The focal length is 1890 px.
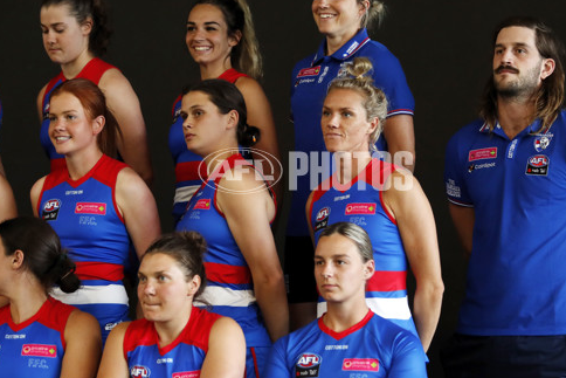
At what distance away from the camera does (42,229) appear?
225 inches

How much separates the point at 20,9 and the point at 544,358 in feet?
19.7

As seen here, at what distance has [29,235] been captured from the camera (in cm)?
570

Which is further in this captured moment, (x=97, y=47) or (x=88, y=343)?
(x=97, y=47)

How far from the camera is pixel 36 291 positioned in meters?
5.73

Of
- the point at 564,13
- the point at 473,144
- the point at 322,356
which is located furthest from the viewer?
the point at 564,13

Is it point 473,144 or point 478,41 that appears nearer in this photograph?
point 473,144

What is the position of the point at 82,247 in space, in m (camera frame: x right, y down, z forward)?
(-0.62, 0.18, 5.84)

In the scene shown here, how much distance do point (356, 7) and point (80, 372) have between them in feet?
6.48

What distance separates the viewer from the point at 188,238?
5486 mm

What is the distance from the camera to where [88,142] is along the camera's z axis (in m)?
6.03

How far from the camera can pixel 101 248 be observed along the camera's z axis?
5842 mm

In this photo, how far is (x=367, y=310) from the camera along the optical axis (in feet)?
17.2

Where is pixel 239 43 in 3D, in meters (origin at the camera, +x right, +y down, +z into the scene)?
(-0.17, -0.56, 7.29)

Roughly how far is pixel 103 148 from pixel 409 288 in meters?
4.20

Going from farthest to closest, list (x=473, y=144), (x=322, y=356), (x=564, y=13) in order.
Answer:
(x=564, y=13) > (x=473, y=144) > (x=322, y=356)

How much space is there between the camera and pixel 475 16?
10244 millimetres

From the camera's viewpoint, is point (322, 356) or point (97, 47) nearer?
point (322, 356)

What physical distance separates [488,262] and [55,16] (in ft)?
6.32

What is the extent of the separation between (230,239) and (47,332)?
2.03ft

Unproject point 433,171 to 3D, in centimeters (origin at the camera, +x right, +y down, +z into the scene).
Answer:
(83, -10, 1036)

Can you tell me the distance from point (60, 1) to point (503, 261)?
6.61ft

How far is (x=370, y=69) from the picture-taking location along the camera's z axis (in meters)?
6.01
